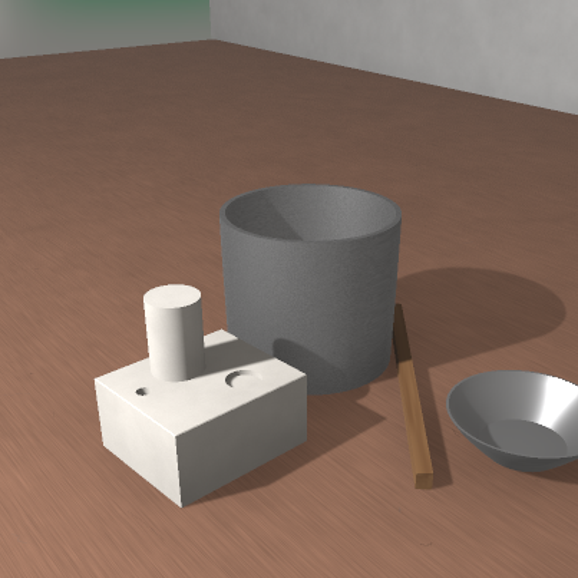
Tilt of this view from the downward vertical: 66 degrees
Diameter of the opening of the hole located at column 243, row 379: 2 centimeters
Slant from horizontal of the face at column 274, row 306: 89 degrees
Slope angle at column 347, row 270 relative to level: 89 degrees
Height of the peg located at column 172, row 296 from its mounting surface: 5 centimeters
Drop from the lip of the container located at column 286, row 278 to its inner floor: 10 centimeters
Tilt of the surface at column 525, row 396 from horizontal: 48 degrees
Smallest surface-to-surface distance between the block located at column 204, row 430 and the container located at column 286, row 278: 2 centimeters
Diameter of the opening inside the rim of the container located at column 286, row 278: 11 centimeters
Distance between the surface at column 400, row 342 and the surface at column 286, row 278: 12 centimeters
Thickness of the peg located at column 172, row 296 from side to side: 3 centimeters
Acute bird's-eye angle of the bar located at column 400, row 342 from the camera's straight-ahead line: 3 degrees
